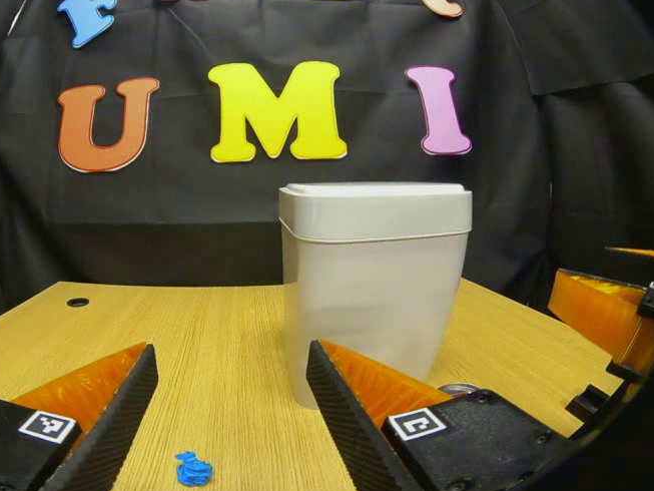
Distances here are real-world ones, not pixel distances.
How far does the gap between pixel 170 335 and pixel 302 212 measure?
359mm

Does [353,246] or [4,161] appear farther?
[4,161]

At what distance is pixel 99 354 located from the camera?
0.36 meters

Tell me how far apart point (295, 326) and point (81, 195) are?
658 millimetres

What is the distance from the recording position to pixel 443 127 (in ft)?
2.64

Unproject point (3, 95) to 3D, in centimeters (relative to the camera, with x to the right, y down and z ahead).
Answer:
(-84.9, -46.5, 43.2)

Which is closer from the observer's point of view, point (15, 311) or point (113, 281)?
point (15, 311)

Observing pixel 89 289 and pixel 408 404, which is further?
pixel 89 289

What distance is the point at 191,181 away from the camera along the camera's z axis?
669 millimetres

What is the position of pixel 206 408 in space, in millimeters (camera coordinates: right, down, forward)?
(-123, 221, 312)

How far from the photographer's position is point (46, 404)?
2.53 inches

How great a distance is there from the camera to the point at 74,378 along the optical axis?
0.09 metres

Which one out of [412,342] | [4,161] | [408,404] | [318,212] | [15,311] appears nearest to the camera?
[408,404]

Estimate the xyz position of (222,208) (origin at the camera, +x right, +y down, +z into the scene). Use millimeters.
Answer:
(-235, -94, 692)

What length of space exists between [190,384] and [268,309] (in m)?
0.27

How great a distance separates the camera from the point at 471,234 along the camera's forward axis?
0.84 meters

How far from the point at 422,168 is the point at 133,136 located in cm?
75.5

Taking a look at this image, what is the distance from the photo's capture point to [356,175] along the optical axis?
2.584 ft

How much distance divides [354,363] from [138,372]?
93 millimetres

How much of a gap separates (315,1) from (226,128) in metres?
0.55

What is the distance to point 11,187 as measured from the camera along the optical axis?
514 mm

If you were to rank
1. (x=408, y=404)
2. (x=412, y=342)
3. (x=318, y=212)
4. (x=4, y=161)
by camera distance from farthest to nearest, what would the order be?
1. (x=4, y=161)
2. (x=412, y=342)
3. (x=318, y=212)
4. (x=408, y=404)

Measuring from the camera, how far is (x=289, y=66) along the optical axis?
699 millimetres
